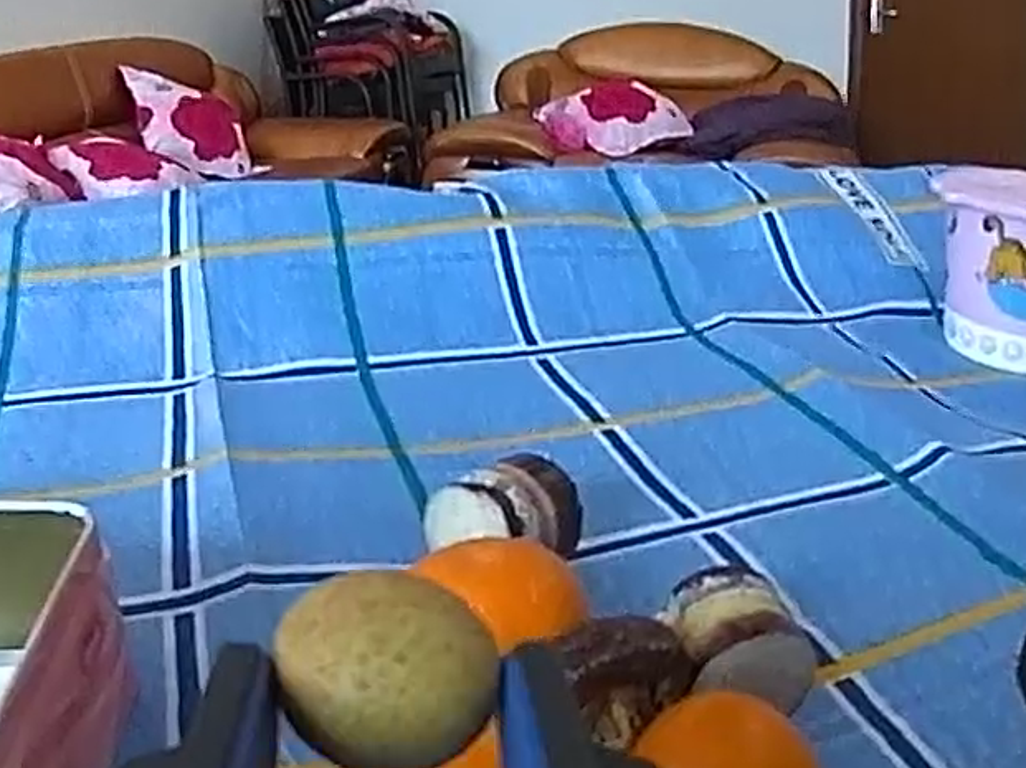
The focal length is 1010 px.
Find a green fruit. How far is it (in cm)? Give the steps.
Pixel: (382, 656)
Opposite edges: (276, 673), (498, 673)
Size in pixels = 498 − 276 = 222 px
Real size ≈ 2.6 cm
Distance from the camera = focal length × real size ÷ size in pixels = 1010 × 2.6 ÷ 222 = 11.8 cm
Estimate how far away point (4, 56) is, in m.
2.744
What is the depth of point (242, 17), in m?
4.201
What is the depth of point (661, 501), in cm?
31.8
